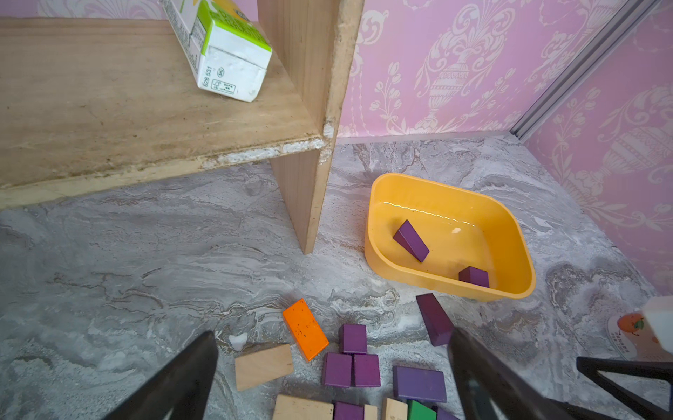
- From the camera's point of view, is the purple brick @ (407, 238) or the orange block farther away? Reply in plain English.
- That would be the purple brick.
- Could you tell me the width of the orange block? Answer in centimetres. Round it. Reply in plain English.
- Close to 3 cm.
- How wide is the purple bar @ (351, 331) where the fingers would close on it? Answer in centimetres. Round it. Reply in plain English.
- Roughly 3 cm.
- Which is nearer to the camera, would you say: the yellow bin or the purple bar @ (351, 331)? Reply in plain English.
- Going with the purple bar.
